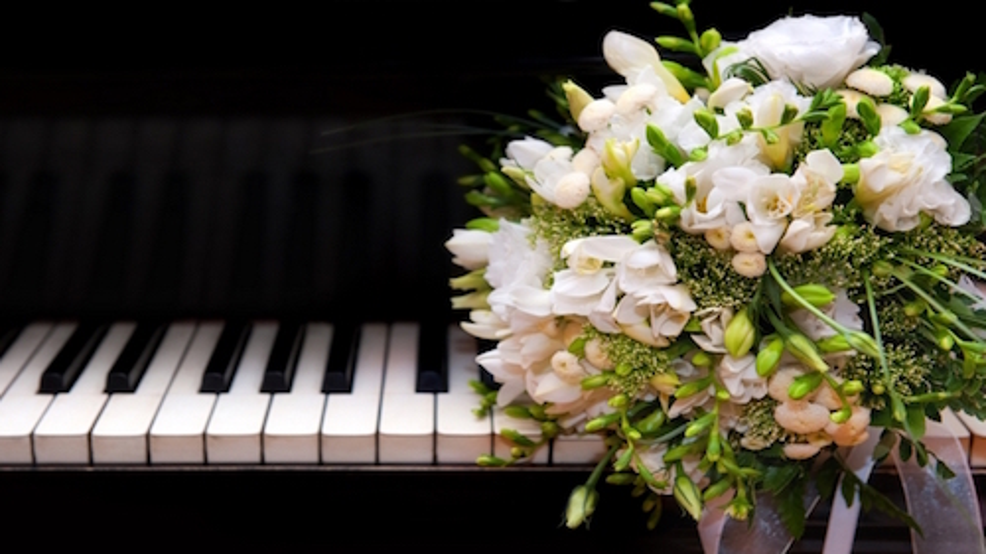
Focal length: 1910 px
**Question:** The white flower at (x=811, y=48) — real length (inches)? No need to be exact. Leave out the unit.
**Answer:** 2

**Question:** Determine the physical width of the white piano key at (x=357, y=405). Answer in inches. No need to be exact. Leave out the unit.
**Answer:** 1

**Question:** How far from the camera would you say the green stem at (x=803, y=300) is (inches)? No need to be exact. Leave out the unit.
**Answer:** 27

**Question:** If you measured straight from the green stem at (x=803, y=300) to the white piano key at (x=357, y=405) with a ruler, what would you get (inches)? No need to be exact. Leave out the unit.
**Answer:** 8

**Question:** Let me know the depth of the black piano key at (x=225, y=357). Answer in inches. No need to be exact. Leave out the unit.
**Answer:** 33

